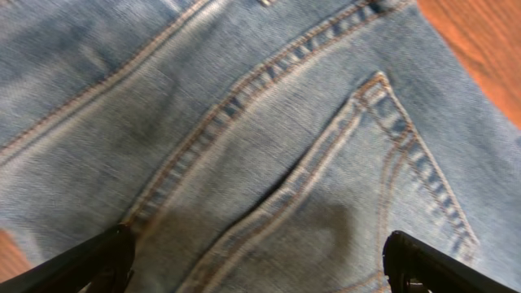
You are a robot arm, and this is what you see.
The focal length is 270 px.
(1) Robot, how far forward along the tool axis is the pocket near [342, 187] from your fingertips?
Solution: roughly 4.9 centimetres
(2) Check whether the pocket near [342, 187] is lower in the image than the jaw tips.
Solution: no
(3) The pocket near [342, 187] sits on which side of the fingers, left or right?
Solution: right
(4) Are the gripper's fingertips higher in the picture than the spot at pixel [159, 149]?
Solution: no
